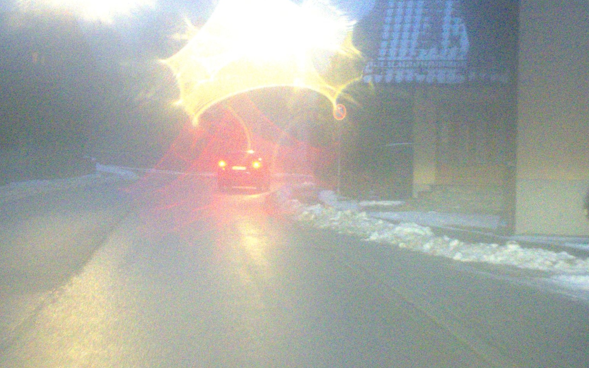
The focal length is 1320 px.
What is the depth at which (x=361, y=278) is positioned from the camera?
16.1m

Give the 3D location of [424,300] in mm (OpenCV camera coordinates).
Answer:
(1377, 1226, 14019)

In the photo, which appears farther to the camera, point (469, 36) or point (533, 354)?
point (469, 36)

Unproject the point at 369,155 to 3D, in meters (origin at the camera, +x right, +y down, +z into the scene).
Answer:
(2.05, -0.77, 36.02)

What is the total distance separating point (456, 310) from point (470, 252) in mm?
6369

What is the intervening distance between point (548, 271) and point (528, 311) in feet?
13.7

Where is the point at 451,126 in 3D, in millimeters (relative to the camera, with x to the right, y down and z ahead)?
(3822, -1397, 32084)

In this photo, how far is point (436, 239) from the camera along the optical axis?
21.5 meters

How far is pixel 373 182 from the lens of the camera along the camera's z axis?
36.2 meters

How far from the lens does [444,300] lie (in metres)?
14.0

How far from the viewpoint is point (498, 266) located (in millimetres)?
18396

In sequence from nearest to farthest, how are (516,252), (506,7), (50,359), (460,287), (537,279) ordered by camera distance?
(50,359) < (460,287) < (537,279) < (516,252) < (506,7)

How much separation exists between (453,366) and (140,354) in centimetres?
235

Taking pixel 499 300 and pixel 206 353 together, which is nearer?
pixel 206 353

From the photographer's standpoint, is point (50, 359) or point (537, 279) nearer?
point (50, 359)

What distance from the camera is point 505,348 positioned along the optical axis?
34.6 ft

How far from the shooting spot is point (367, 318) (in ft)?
40.1

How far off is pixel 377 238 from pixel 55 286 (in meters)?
9.25

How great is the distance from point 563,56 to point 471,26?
868 cm

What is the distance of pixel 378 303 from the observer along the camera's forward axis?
44.6ft

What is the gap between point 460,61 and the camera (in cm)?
3038

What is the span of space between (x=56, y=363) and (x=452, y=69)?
2166 cm

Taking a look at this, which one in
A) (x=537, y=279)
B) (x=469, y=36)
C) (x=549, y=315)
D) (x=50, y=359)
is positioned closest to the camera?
(x=50, y=359)
